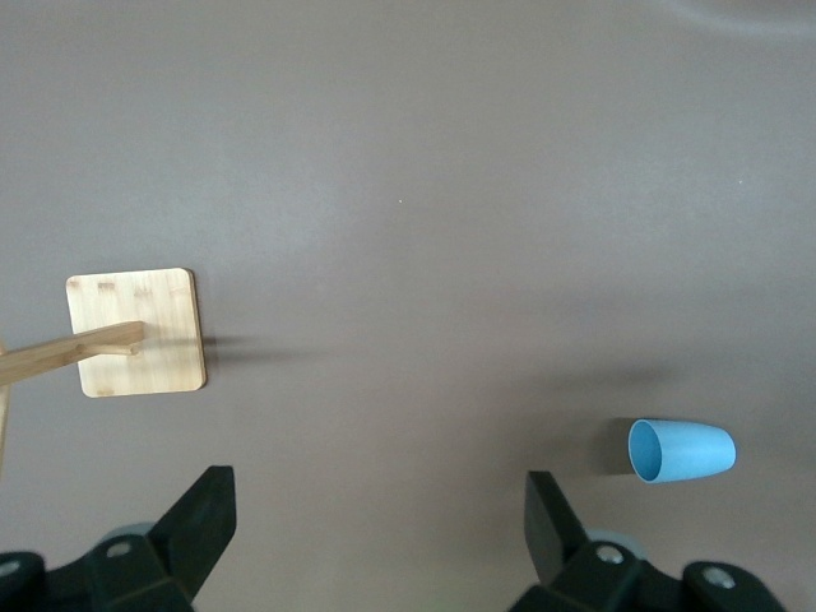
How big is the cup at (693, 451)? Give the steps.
Physical size ≈ 12.8 cm
Opposite edges: (629, 451), (735, 451)
Size in pixels = 735 - 629 = 106 px
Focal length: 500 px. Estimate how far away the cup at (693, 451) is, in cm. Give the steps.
Depth = focal length · physical size / size in pixels = 500 · 12.8 / 106 = 60.4 cm
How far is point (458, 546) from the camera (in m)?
0.68
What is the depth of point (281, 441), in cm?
65.7
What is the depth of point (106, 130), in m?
0.61
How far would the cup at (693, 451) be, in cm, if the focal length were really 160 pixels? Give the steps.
Depth = focal length · physical size / size in pixels = 160 · 12.8 / 106 = 19.3 cm
